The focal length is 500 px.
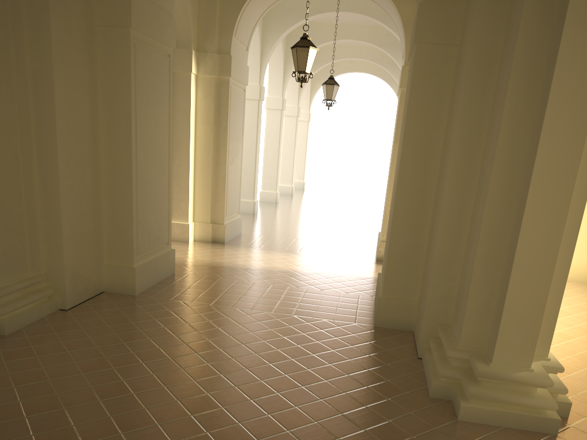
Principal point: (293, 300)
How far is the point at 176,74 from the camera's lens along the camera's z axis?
1045cm

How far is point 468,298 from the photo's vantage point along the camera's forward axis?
4.93 metres

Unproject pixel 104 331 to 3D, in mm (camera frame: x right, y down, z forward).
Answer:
(-2260, 376, 6008)

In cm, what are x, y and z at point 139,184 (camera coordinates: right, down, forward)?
(-221, -165, 720)

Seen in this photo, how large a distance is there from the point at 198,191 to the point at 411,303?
6.45m

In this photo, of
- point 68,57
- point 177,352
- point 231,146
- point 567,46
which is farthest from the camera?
point 231,146

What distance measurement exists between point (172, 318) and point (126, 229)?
63.1 inches

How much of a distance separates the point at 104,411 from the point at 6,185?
3.12 meters

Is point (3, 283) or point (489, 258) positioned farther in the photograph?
point (3, 283)

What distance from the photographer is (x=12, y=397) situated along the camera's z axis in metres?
4.41

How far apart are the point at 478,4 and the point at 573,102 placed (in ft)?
5.32

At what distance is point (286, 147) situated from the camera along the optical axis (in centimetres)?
2339

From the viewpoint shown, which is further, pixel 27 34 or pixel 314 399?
pixel 27 34

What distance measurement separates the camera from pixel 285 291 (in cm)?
823

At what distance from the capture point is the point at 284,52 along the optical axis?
18.7 meters

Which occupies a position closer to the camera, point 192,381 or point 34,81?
point 192,381

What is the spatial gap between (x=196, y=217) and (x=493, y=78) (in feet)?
25.5

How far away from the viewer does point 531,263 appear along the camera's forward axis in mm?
4404

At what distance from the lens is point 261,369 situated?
5.35 m

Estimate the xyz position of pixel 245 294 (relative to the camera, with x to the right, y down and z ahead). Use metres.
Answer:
(-0.75, -0.08, 7.90)

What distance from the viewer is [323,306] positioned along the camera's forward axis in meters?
7.65

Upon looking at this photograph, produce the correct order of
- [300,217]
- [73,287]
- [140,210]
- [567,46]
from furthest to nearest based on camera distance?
[300,217] > [140,210] > [73,287] > [567,46]

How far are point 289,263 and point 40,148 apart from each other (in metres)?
5.26
